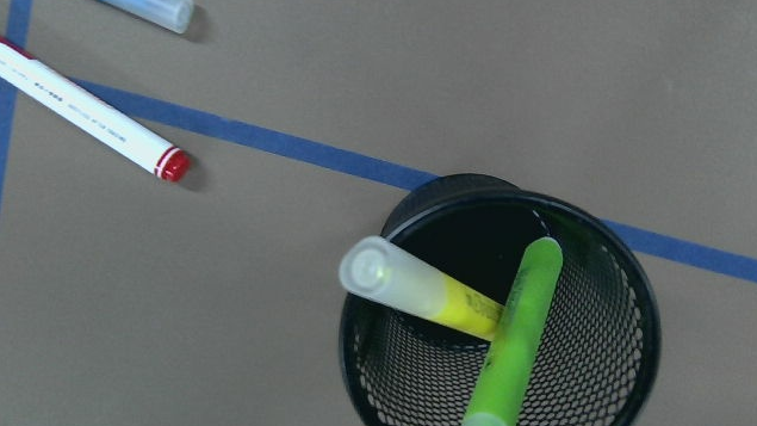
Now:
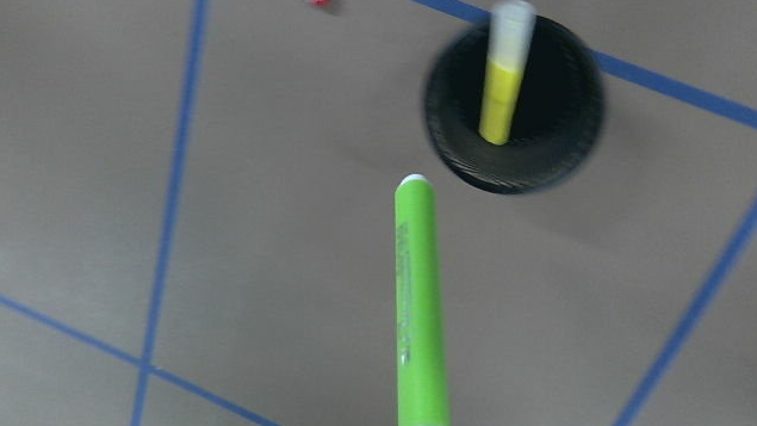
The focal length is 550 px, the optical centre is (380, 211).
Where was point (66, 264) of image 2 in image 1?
out of view
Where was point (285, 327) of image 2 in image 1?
out of view
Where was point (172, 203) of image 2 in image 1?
out of view
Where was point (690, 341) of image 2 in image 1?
out of view
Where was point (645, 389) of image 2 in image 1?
out of view
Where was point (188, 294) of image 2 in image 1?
out of view
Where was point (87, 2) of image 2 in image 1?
out of view
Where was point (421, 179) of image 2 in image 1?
moved
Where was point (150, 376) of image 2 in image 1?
out of view
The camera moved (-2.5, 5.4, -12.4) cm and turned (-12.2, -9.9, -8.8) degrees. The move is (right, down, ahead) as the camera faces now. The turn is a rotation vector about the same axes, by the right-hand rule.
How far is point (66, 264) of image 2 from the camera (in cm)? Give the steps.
Same point in image 1: out of view, so can't triangulate
Estimated depth ≈ 52.4 cm
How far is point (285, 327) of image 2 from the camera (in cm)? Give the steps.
Same point in image 1: out of view, so can't triangulate
Estimated depth ≈ 47.8 cm
